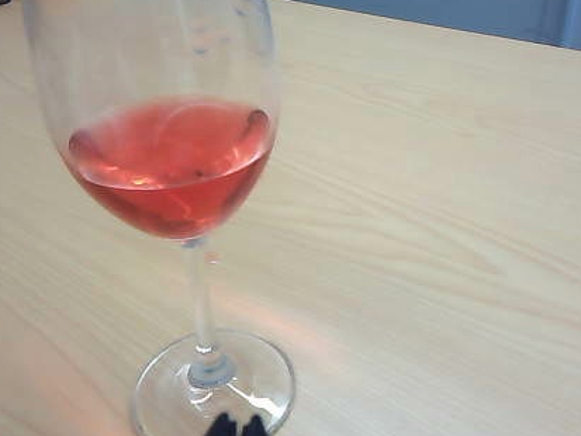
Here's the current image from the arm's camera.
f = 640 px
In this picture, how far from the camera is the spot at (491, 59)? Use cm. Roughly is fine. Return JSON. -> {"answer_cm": 65}
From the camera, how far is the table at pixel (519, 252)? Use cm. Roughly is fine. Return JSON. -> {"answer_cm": 38}
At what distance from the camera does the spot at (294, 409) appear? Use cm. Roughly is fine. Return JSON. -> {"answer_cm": 30}
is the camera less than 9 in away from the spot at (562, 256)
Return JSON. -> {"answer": false}
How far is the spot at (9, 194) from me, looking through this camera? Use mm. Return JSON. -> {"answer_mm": 477}
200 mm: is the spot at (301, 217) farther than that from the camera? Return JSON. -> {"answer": true}
